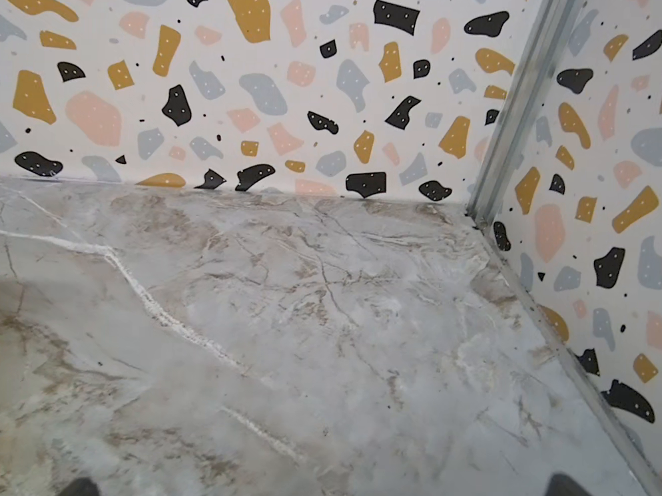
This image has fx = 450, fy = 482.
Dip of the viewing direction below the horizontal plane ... 35°
